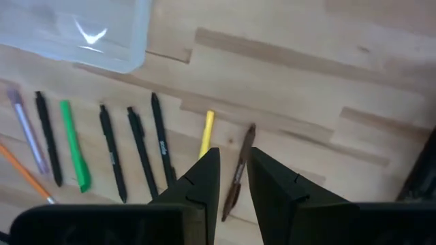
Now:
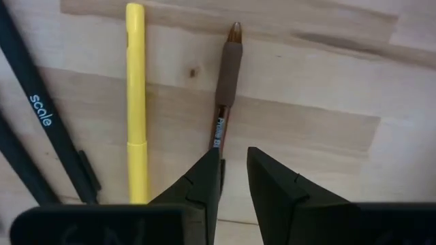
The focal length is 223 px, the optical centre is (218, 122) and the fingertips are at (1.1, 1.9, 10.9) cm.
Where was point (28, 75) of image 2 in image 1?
[161, 132]
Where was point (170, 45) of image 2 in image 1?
[223, 128]
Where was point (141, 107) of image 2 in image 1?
[205, 151]
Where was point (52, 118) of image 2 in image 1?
[166, 151]
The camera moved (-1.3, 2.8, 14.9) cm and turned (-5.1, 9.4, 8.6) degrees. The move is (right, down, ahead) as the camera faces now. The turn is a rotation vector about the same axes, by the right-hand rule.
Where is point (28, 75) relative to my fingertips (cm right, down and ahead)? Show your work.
Same point in image 1: (161, 132)
Lens distortion: small
Without the rotation = (161, 132) rotated by (5.1, -9.4, -8.6) degrees = (121, 124)
Shift in x = 121 − 28 = 93 px
Pixels from centre = 121 − 218 = -97 px
Depth = (focal length × move right − pixels from centre × move ahead) ÷ shift = (223 × (-1.3) − (-97) × 14.9) ÷ 93 = (-289.9 − (-1445.3)) ÷ 93 = 1155.4 ÷ 93 = 12.4 cm
Right of the camera ≈ -10.7 cm
Down from the camera ≈ -2.7 cm
From the fingertips = (right, down, depth) − fingertips = (-10.7, -2.7, 12.4) − (1.1, 1.9, 10.9) = (-11.8, -4.6, 1.5) cm
Between the fingers? no
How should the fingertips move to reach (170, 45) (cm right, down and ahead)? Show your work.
Same point in image 1: (223, 128)
Lens distortion: small
Without the rotation = (223, 128) rotated by (5.1, -9.4, -8.6) degrees = (186, 110)
Shift in y = 110 − 45 = 65 px
Pixels from centre = 110 − 122 = -12 px
Depth = (focal length × move down − pixels from centre × move ahead) ÷ shift = (223 × 2.8 − (-12) × 14.9) ÷ 65 = (624.4 − (-178.8)) ÷ 65 = 803.2 ÷ 65 = 12.4 cm
Right of the camera = (x − centre x) × depth ÷ focal length = (170 − 218) × 12.4 ÷ 223 = -2.7 cm
Down from the camera = (y − centre y) × depth ÷ focal length = (45 − 122) × 12.4 ÷ 223 = -4.3 cm
From the fingertips = (right, down, depth) − fingertips = (-2.7, -4.3, 12.4) − (1.1, 1.9, 10.9) = (-3.8, -6.2, 1.5) cm
Between the fingers? no
